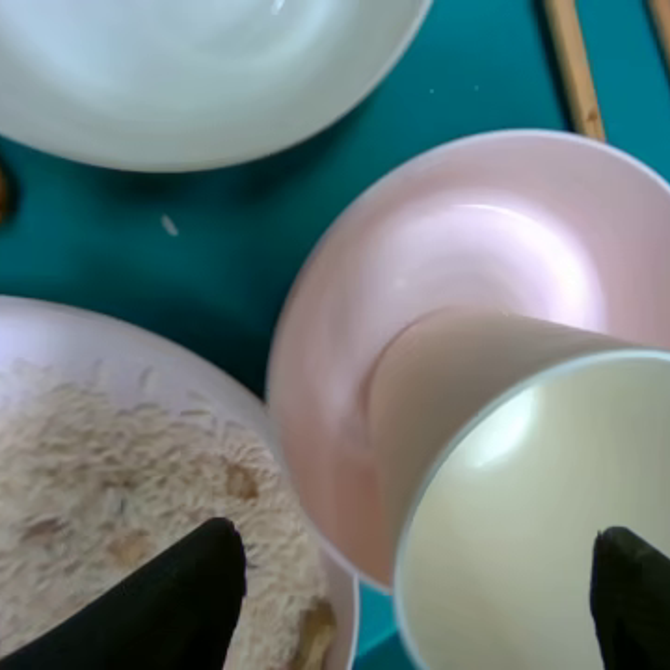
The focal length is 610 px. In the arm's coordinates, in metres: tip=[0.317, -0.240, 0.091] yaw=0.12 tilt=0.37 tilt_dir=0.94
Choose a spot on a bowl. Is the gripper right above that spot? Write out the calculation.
Bowl: at (134, 84)
Going straight down, the gripper lands at: (390, 499)
Offset right in the image ≈ -0.049 m
Offset up in the image ≈ 0.083 m
Image right, in the arm's axes = (cos(yaw), sin(yaw)) = (cos(0.12), sin(0.12)) = (0.993, 0.120)
Image up, in the arm's axes = (-sin(yaw), cos(yaw)) = (-0.120, 0.993)
Move = offset right · image right + offset up · image up = -0.049 · (0.993, 0.120) + 0.083 · (-0.120, 0.993) = (-0.059, 0.077) m
New position = tip + move = (0.317, -0.240) + (-0.059, 0.077) = (0.258, -0.163) m
Length of the move = √((-0.059)² + 0.077²) = 0.097 m
Lined up (within 0.02 m)? 0.097 ≥ 0.02, so no
